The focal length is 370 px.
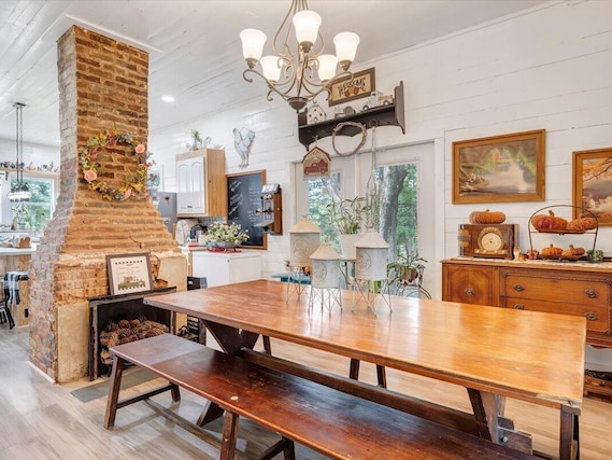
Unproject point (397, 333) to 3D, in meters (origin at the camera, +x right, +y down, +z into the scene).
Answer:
(0.36, 0.41, 1.48)

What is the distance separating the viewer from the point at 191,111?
17.7 ft

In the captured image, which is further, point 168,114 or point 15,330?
point 168,114

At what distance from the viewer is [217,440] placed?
6.76 feet

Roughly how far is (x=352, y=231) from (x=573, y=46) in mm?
2295

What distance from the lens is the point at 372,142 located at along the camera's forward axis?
12.7 ft

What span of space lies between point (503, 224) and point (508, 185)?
37cm

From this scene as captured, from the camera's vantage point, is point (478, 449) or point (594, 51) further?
point (594, 51)

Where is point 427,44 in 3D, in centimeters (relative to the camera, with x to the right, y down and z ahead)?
(113, -171, 345)

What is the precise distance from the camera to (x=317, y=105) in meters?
4.17

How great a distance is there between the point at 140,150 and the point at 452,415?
3239 millimetres

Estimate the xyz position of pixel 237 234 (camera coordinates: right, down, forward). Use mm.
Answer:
(-962, 61, 5174)

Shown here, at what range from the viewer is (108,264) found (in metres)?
3.12

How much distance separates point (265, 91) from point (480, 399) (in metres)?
4.15

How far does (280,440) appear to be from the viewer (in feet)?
6.73

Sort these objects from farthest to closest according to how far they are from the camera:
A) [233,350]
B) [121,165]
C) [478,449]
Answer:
1. [121,165]
2. [233,350]
3. [478,449]

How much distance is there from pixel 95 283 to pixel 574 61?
4.15 metres

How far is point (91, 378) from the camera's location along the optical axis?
2.92 metres

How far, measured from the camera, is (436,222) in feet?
11.4

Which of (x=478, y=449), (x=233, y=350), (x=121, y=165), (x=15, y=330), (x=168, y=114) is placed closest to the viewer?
(x=478, y=449)

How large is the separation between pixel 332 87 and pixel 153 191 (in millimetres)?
3504

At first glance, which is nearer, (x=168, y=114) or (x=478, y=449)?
(x=478, y=449)

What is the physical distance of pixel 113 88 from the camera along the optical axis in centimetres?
333
